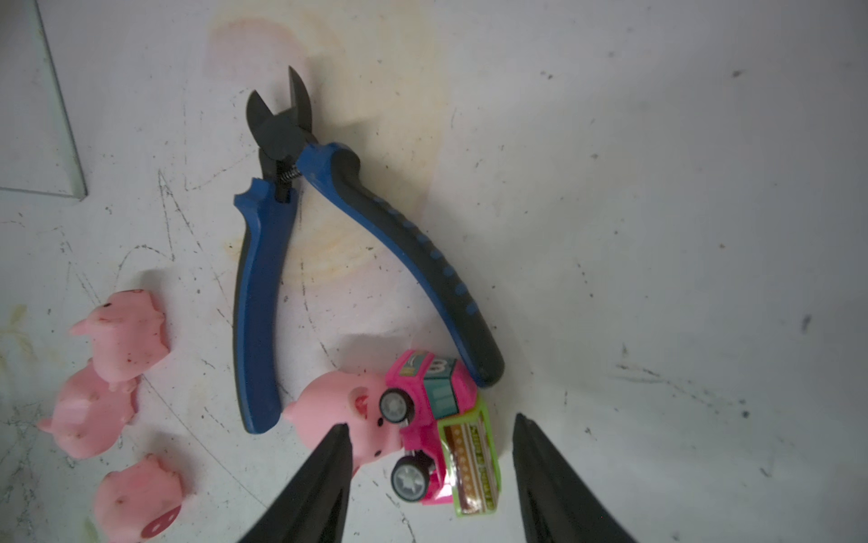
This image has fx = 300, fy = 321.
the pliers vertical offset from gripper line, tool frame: 5.2 cm up.
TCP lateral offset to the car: 0.3 cm to the right.
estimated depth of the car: 10.1 cm.
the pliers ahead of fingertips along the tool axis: 4.5 cm.
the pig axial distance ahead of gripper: 1.6 cm.
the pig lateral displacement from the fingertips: 3.3 cm to the left.
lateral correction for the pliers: Left.
